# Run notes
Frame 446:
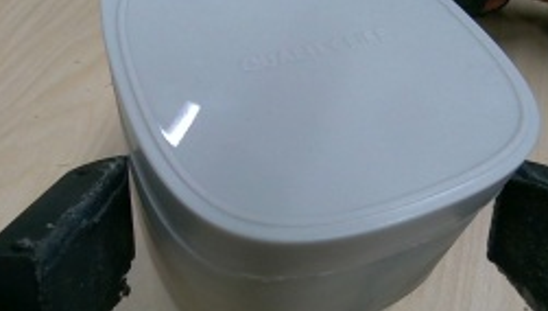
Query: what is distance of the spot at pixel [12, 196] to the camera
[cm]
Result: The spot at pixel [12, 196] sits about 19.1 centimetres away.
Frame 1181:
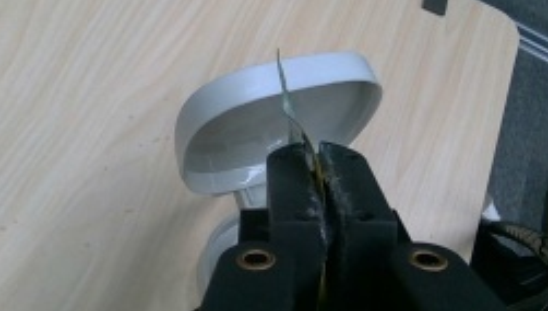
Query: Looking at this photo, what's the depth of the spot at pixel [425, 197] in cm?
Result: It's about 34.4 centimetres away.
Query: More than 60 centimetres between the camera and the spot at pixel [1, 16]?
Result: No
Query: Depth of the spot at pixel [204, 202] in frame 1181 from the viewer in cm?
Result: I'd say 31.0 centimetres.
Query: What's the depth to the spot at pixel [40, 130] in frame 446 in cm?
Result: Roughly 21.2 centimetres.
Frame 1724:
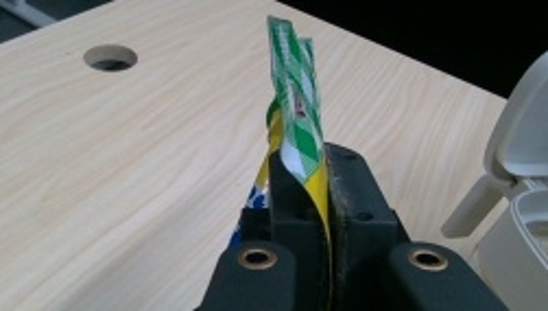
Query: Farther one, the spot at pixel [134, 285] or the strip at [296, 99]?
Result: The spot at pixel [134, 285], it's more distant.
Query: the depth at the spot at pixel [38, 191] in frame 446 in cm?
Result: About 19.3 centimetres from the camera.
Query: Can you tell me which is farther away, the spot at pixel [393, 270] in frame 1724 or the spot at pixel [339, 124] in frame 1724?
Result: Probably the spot at pixel [339, 124] in frame 1724.
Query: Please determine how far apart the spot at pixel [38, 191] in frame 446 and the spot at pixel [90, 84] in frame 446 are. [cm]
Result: My estimate is 6.3 centimetres.
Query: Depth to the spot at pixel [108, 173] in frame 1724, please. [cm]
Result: It's about 34.3 centimetres away.
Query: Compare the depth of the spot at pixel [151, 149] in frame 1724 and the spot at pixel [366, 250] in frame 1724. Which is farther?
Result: The spot at pixel [151, 149] in frame 1724.
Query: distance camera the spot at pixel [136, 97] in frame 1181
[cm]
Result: Somewhere near 32.8 centimetres.
